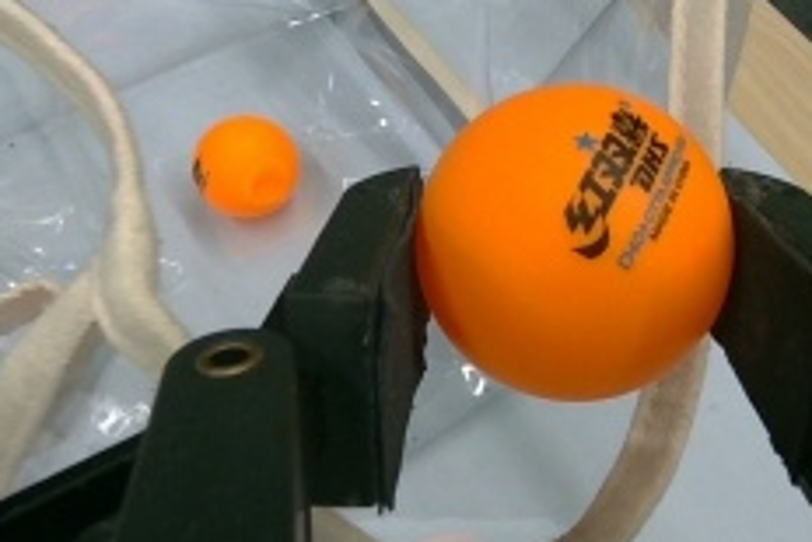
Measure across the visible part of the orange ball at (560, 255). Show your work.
Real size: about 3.6 cm
Opposite edges: (465, 351), (685, 131)
Apparent size = sqrt((685 - 465)^2 + (351 - 131)^2) = 311 px
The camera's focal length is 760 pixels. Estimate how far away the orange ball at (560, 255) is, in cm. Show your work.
Distance from the camera = focal length * real size / apparent size = 760 * 3.6 / 311 = 8.8 cm
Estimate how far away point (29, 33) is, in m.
0.12
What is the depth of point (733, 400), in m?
0.30
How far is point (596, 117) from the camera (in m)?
0.09
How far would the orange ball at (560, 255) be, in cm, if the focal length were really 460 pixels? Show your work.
Distance from the camera = focal length * real size / apparent size = 460 * 3.6 / 311 = 5.3 cm
